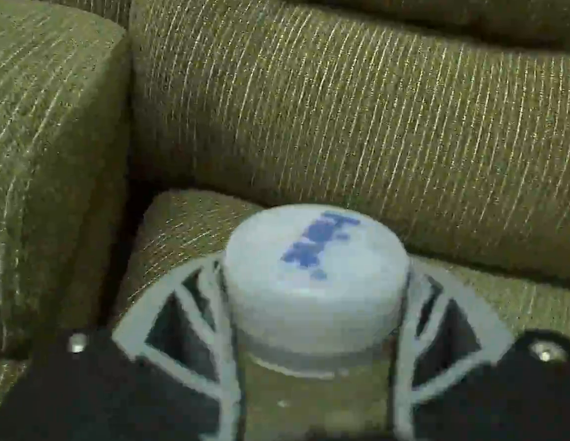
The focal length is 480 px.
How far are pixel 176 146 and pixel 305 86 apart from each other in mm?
149

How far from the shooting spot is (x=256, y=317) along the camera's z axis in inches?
3.38

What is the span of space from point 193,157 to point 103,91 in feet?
0.48

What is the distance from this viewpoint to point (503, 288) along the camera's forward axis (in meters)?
0.43

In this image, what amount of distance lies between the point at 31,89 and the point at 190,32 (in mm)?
198

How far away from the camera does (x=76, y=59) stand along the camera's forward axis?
0.33m

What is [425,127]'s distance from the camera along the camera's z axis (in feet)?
1.34

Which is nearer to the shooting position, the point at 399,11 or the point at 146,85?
the point at 399,11

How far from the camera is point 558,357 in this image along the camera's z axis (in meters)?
0.08

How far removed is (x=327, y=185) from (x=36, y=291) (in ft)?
0.89

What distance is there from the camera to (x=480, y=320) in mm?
90

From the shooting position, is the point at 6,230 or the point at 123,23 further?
the point at 123,23

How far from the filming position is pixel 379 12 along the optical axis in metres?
0.43

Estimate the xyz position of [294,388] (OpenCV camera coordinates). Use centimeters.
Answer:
(0.2, 3.1, 9.3)

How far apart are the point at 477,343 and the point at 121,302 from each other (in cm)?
31.8

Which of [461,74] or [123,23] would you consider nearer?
[461,74]

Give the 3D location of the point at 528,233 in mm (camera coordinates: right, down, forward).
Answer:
(216, 16, 418)

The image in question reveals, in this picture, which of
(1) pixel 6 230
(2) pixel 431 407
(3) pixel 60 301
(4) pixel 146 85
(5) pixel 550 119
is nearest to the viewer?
(2) pixel 431 407

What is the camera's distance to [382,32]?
43.0 centimetres

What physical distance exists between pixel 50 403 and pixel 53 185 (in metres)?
0.21

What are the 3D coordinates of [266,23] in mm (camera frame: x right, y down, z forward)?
(-19, -187, 439)

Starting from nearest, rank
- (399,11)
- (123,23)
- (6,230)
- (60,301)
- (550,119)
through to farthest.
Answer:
(6,230) → (60,301) → (550,119) → (399,11) → (123,23)

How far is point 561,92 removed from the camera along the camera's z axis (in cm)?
38.3
